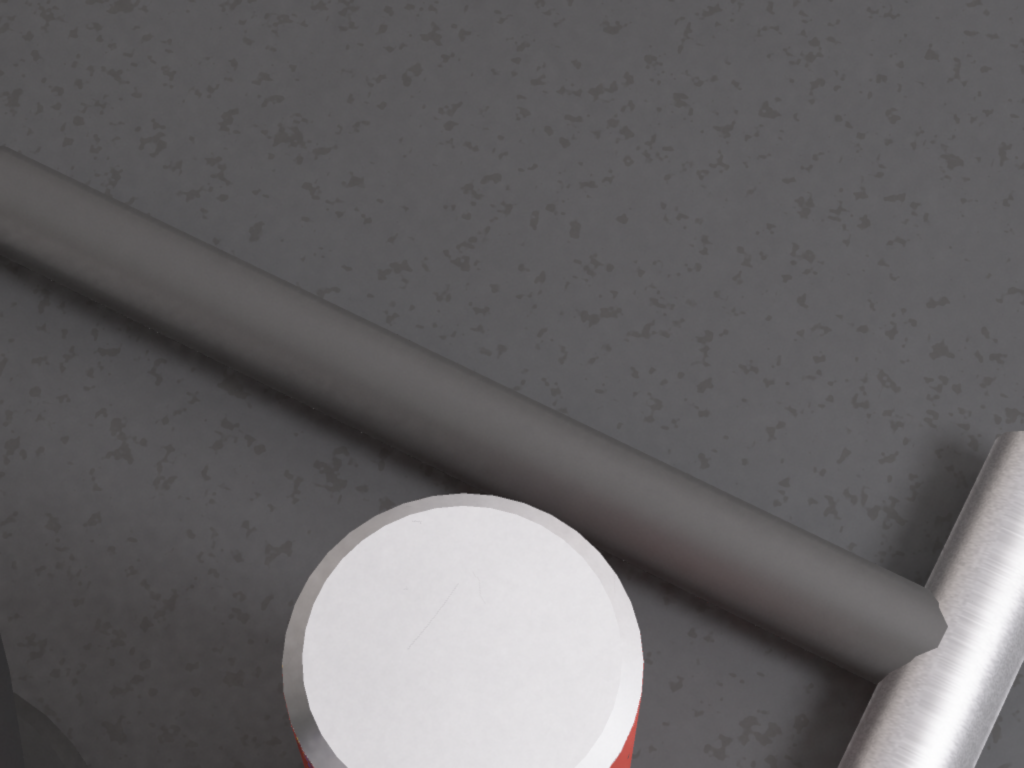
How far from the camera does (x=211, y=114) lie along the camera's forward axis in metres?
0.63

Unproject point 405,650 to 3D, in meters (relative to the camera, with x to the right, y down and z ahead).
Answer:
(-0.019, 0.048, 0.441)

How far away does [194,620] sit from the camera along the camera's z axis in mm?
571

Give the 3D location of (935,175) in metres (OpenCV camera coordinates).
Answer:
(0.108, -0.053, 0.618)

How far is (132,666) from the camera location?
567mm

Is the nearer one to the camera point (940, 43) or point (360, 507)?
point (360, 507)

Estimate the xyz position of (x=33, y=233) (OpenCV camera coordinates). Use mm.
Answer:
(-115, -36, 586)

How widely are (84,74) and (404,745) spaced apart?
261 millimetres

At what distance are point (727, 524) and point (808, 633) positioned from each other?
3.1 centimetres

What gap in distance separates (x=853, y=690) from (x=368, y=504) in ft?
0.40

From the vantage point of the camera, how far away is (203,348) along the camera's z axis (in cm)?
58.3

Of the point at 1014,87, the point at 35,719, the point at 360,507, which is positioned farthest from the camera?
the point at 1014,87

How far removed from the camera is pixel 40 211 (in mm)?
586

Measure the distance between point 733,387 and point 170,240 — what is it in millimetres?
141

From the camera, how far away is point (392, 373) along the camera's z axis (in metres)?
0.57

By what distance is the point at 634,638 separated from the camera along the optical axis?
0.44m

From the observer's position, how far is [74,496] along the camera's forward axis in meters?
0.58

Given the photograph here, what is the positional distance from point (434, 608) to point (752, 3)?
252 mm

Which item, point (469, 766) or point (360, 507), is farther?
point (360, 507)

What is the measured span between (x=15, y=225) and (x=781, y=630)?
20.7 centimetres

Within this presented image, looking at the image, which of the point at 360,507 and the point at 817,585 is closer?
the point at 817,585

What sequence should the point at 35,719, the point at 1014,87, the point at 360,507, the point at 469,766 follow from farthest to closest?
the point at 1014,87
the point at 360,507
the point at 35,719
the point at 469,766

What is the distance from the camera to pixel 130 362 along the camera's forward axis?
0.60 meters
